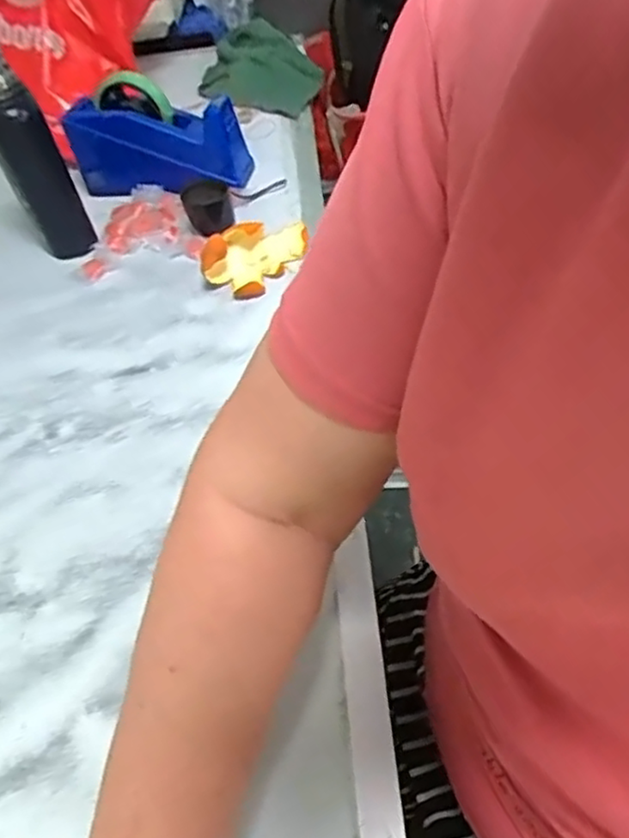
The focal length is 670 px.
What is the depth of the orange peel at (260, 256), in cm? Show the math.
Edge pixels: (199, 255), (304, 255)
True span ≈ 10.8 cm
Span in pixels = 304 − 199 = 105 px
Distance from the camera = focal length × true span / span in pixels = 670 × 10.8 / 105 = 68.9 cm
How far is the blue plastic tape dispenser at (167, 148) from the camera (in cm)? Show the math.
Edge pixels: (71, 148), (246, 146)
True span ≈ 20.7 cm
Span in pixels = √((246 − 71)² + (148 − 146)²) = 175 px
Distance from the camera = focal length × true span / span in pixels = 670 × 20.7 / 175 = 79.3 cm
